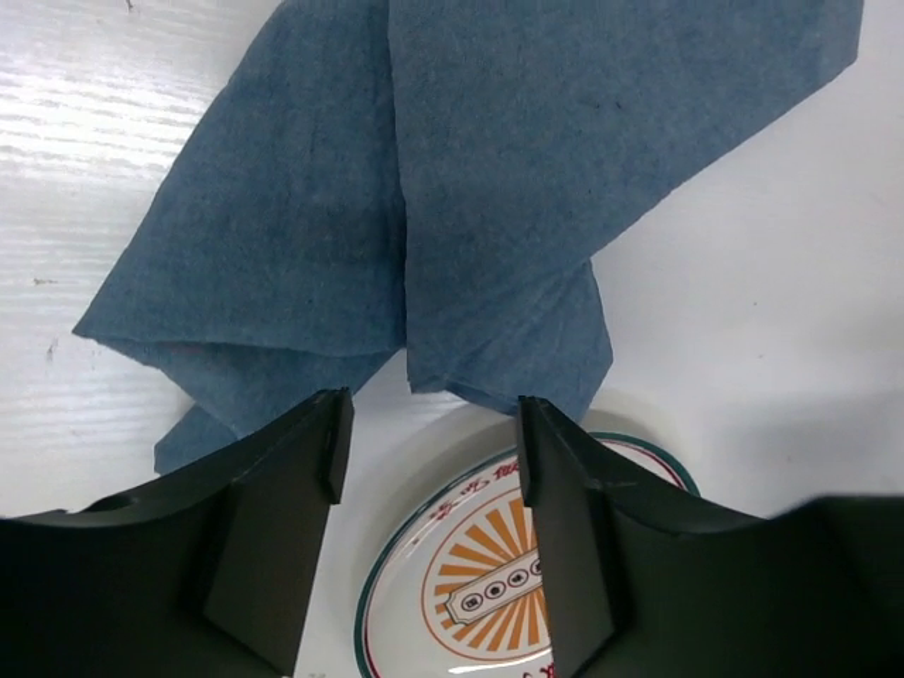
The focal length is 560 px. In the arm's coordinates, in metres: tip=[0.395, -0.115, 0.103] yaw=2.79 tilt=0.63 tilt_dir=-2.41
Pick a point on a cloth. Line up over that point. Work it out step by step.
Cloth: pixel (410, 173)
Where the gripper would land: (389, 345)
Gap right in the image ≈ 0.007 m
Gap up in the image ≈ 0.058 m
Image right, in the arm's axes = (cos(yaw), sin(yaw)) = (cos(2.79), sin(2.79)) = (-0.939, 0.344)
Image up, in the arm's axes = (-sin(yaw), cos(yaw)) = (-0.344, -0.939)
Move = gap right * image right + gap up * image up = 0.007 * (-0.939, 0.344) + 0.058 * (-0.344, -0.939) = (-0.027, -0.052) m
Target = tip + move = (0.395, -0.115) + (-0.027, -0.052) = (0.368, -0.167) m
Length of the move = sqrt((-0.027)^2 + (-0.052)^2) = 0.059 m
Lined up before moving (within 0.02 m)? 0.059 >= 0.02, so no
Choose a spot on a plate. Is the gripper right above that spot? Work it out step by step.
Plate: pixel (449, 606)
Where the gripper would land: (389, 345)
Gap right in the image ≈ 0.036 m
Gap up in the image ≈ -0.166 m
Image right, in the arm's axes = (cos(yaw), sin(yaw)) = (cos(2.79), sin(2.79)) = (-0.939, 0.344)
Image up, in the arm's axes = (-sin(yaw), cos(yaw)) = (-0.344, -0.939)
Move = gap right * image right + gap up * image up = 0.036 * (-0.939, 0.344) + (-0.166) * (-0.344, -0.939) = (0.023, 0.168) m
Target = tip + move = (0.395, -0.115) + (0.023, 0.168) = (0.418, 0.053) m
Length of the move = sqrt(0.023^2 + 0.168^2) = 0.170 m
Lined up (within 0.02 m)? 0.170 >= 0.02, so no
